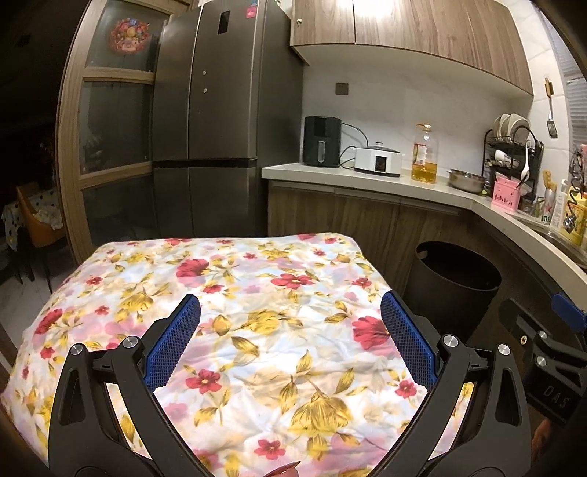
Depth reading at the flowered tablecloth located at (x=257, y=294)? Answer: The camera is 14.9 inches from the flowered tablecloth located at (x=257, y=294).
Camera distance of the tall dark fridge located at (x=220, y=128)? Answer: It's 34.8 inches away.
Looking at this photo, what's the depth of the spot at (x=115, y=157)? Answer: Looks like 36.8 inches.
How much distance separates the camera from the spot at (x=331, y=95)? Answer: Around 50.1 inches.
